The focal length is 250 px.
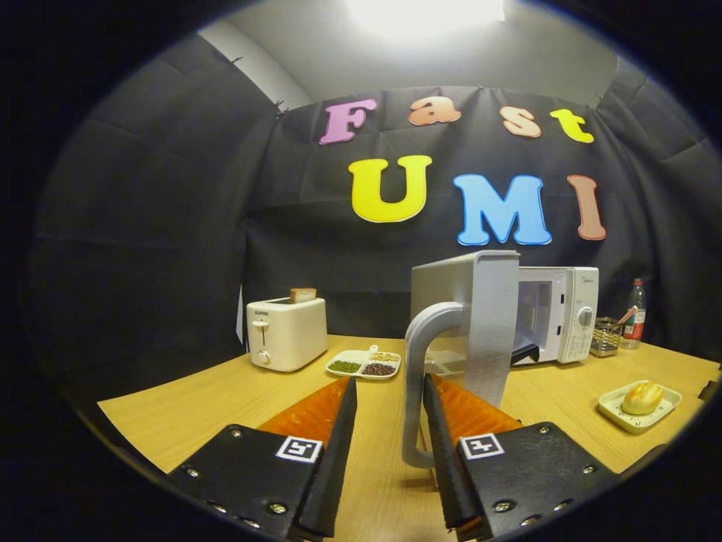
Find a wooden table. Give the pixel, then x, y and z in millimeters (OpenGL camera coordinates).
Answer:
[203,410], at (-263, -246, -268)

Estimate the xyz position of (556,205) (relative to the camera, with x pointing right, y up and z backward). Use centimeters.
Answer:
(67.1, 27.6, -63.4)

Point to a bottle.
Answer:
(638,318)

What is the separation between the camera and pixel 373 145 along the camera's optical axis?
0.860m

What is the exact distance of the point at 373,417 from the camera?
299 millimetres

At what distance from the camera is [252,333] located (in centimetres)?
45.5

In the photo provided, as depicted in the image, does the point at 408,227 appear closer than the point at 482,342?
No

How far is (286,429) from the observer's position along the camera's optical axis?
0.264 ft

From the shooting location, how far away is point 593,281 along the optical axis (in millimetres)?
321

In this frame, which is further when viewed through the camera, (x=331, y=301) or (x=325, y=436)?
(x=331, y=301)

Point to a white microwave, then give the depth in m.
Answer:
[555, 313], 0.353 m

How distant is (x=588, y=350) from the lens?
1.057 ft

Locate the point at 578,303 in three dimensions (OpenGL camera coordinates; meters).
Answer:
(0.413, -0.068, -0.330)

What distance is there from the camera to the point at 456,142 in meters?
0.771

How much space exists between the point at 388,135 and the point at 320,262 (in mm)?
637

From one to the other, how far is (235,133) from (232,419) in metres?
1.089

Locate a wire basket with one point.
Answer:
(605, 336)

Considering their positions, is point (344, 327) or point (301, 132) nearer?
point (344, 327)

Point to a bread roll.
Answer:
(639, 404)

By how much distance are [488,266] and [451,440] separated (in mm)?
104

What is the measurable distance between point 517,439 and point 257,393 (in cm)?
43.7

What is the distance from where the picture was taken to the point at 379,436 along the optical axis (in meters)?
0.248

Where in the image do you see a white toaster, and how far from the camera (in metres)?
(286, 333), 0.452 metres
